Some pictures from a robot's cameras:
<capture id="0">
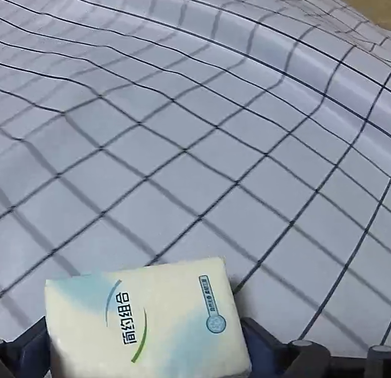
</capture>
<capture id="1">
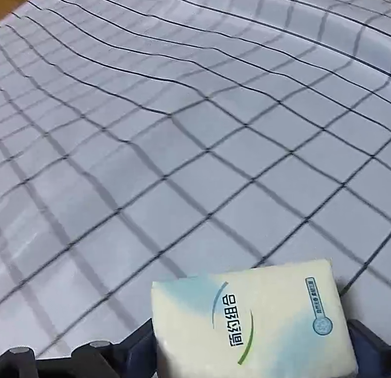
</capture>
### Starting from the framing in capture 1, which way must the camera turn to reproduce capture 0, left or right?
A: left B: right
B: right

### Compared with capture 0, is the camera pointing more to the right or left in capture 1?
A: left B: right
A: left

